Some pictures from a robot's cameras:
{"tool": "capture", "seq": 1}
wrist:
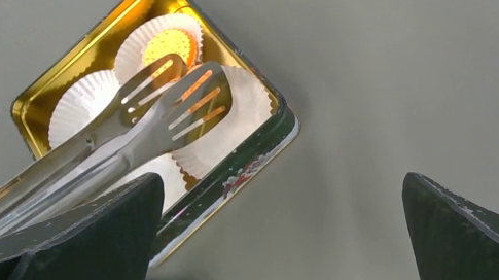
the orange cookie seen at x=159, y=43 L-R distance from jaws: 11.0cm to the left
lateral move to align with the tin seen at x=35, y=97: 20.9cm to the left
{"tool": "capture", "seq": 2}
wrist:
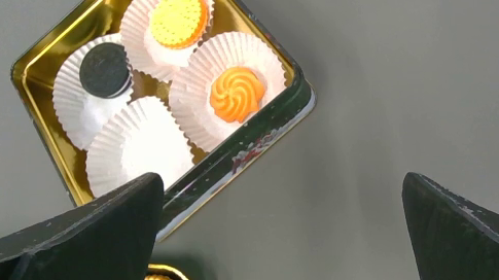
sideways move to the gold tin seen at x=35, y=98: 19.5cm to the left
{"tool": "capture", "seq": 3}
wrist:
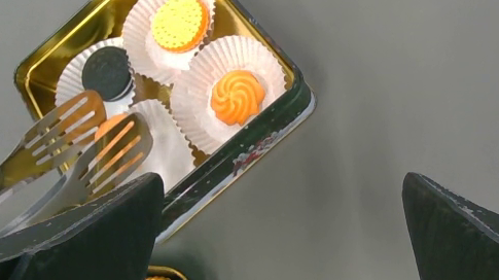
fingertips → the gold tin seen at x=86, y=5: 25.1cm
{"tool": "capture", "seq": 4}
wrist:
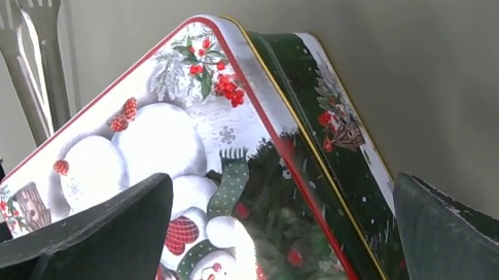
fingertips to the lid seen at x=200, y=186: 3.2cm
